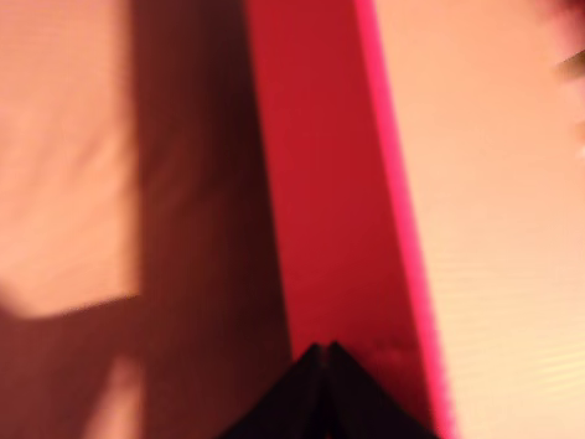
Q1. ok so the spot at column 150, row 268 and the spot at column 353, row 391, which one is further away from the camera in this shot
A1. the spot at column 150, row 268

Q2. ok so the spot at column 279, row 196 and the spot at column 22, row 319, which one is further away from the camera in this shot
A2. the spot at column 22, row 319

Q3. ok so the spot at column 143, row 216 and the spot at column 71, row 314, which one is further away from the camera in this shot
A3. the spot at column 143, row 216

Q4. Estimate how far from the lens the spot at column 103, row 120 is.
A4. 233 mm

